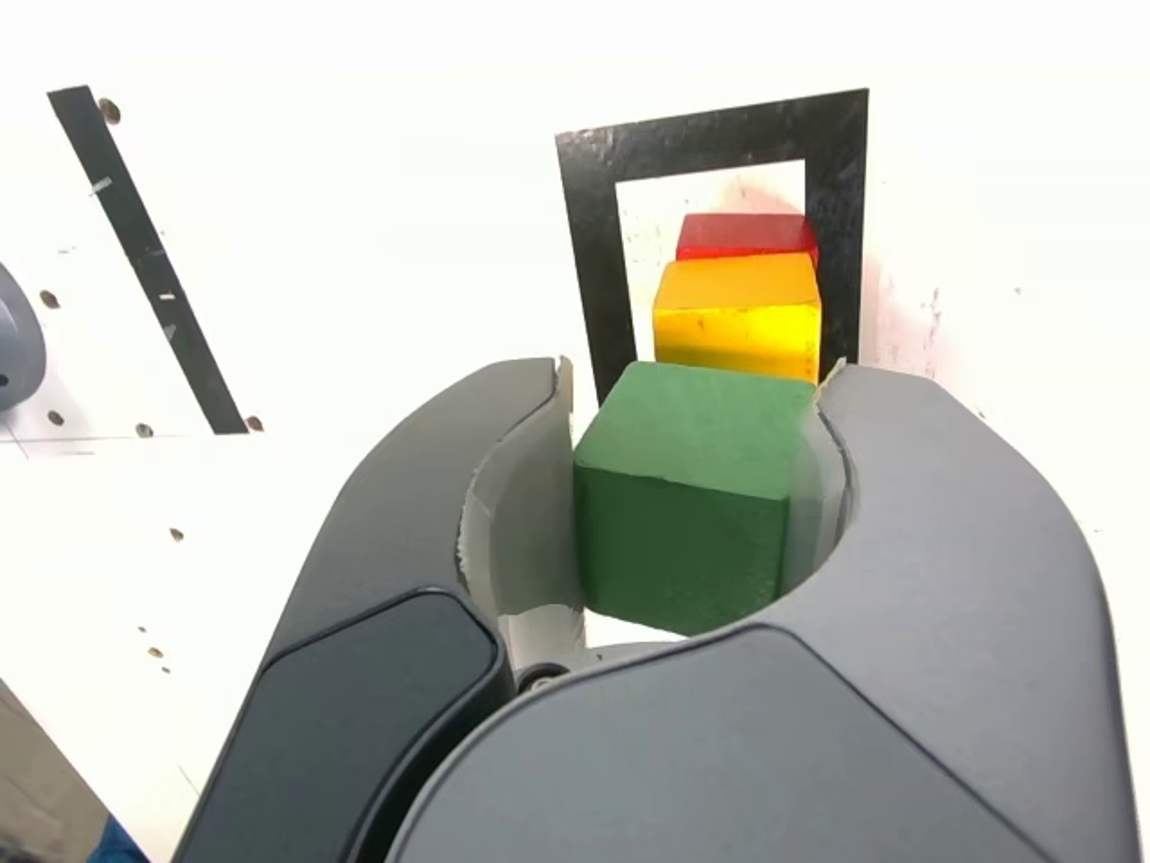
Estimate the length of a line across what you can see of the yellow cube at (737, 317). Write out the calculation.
True size ~ 3.9 cm
Endpoints: (654, 317), (820, 317)
Size in the image = 820 - 654 = 166 px
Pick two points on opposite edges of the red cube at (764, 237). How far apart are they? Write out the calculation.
True size ~ 4.0 cm
Endpoints: (680, 234), (815, 239)
Size in the image = sqrt((815 - 680)**2 + (239 - 234)**2) = 135 px
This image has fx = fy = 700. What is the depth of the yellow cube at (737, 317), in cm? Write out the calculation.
Depth = focal length * true size / size in the image = 700 * 3.9 / 166 = 16.4 cm
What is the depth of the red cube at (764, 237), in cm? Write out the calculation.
Depth = focal length * true size / size in the image = 700 * 4.0 / 135 = 20.7 cm
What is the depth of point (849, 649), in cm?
6.0
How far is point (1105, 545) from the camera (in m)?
0.268
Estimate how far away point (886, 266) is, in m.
0.233
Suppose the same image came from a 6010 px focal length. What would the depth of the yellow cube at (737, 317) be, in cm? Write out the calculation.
Depth = focal length * true size / size in the image = 6010 * 3.9 / 166 = 141.2 cm
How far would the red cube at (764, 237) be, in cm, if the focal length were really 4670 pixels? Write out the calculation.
Depth = focal length * true size / size in the image = 4670 * 4.0 / 135 = 138.4 cm
